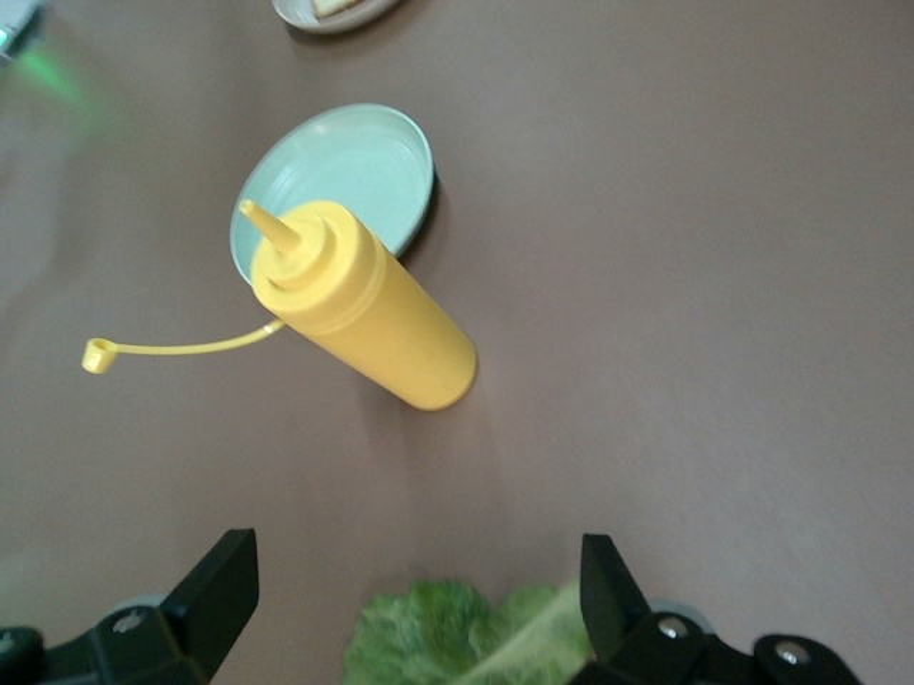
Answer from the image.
[request] Which is it for the lettuce at pixel (436,634) to reach the plate at pixel (357,156): farther from the camera, or closer to it?
[reply] farther
[request] vertically in the picture, does the plate at pixel (357,156) go down or up to reach the lettuce at pixel (436,634)?
[reply] down
[request] If the goal is to move the gripper away from the plate at pixel (357,156), is the correct sideways direction left or right?
[reply] right
